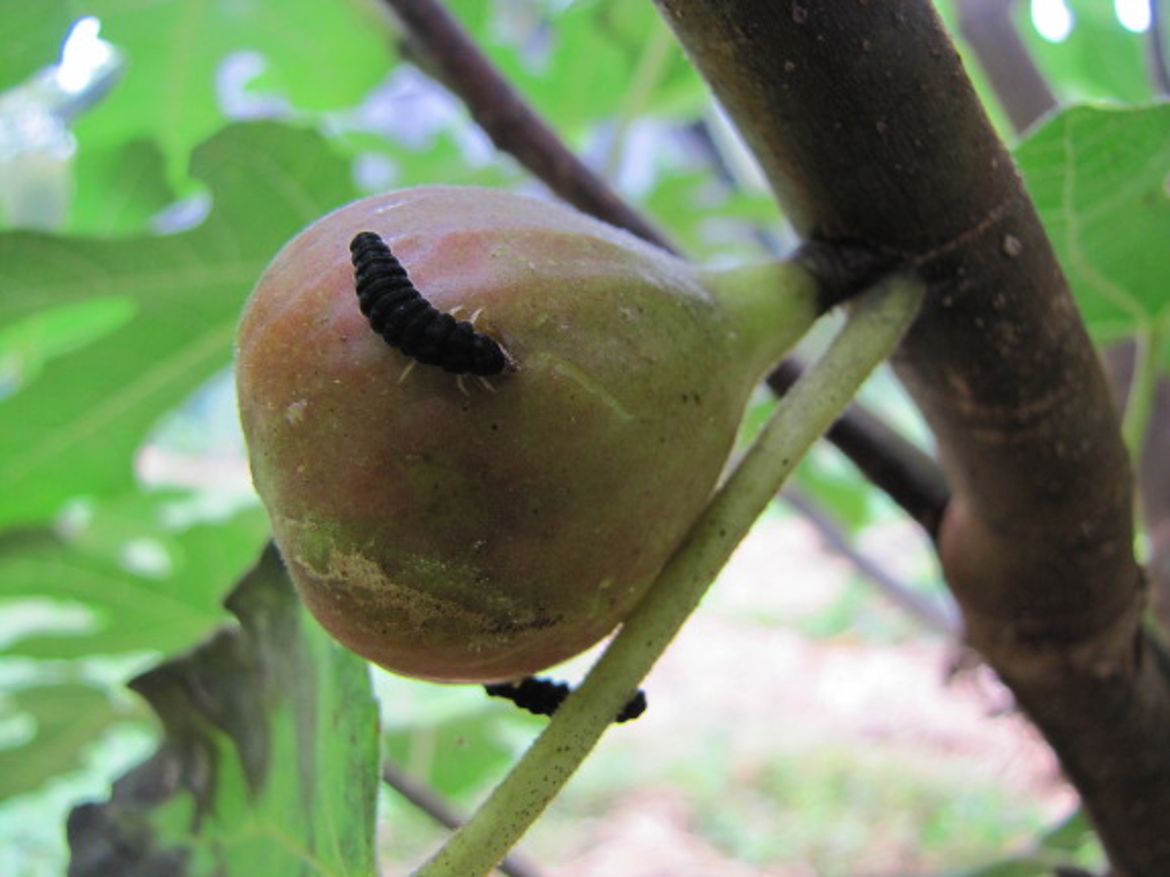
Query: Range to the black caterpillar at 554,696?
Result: About 18.3cm.
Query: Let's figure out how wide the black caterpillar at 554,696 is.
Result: About 0.3cm.
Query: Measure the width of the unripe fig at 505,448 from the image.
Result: About 4.5cm.
